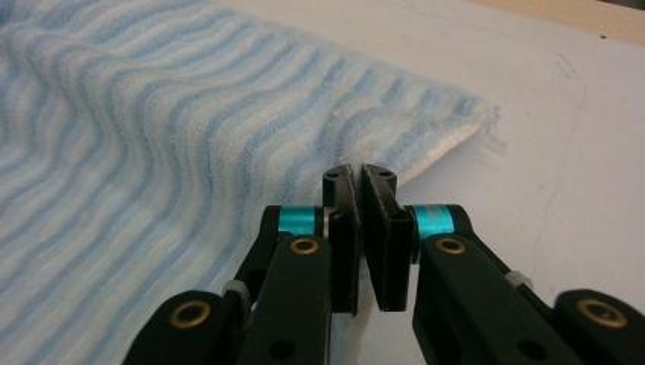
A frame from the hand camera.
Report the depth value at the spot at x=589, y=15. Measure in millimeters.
210 mm from the camera.
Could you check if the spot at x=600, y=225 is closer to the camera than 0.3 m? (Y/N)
Y
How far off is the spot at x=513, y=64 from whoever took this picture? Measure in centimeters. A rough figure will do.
The spot at x=513, y=64 sits about 19 cm away.
